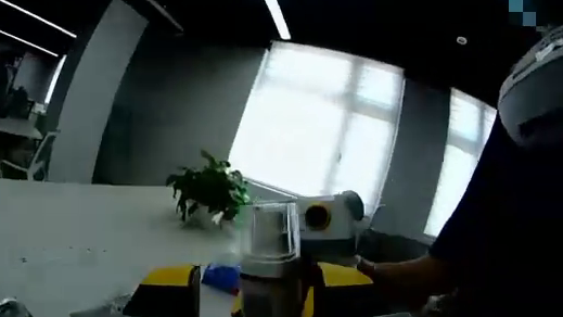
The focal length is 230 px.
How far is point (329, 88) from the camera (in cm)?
250.3
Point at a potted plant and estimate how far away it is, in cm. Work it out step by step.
Location: (215, 188)
Opposite edges: (189, 168), (229, 219)
Size in the image = √((229 - 189)² + (219 - 168)²) = 65 px
Actual size ≈ 32.6 cm
Depth = focal length × actual size / size in the image = 230 × 32.6 / 65 = 115.4 cm
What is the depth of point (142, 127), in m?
3.125
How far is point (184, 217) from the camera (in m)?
1.014
